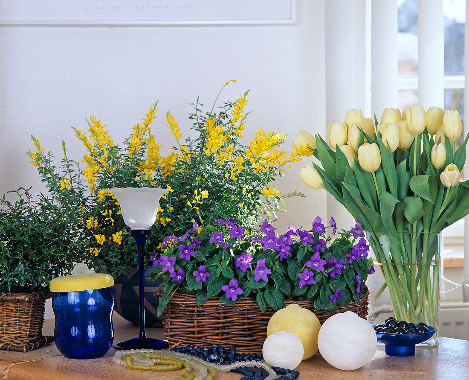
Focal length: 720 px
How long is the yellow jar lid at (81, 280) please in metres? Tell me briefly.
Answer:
Maybe 0.11 m.
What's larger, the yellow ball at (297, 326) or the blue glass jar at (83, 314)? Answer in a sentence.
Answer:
That's the blue glass jar.
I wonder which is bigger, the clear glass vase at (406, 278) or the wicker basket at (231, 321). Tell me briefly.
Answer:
The wicker basket, in real size.
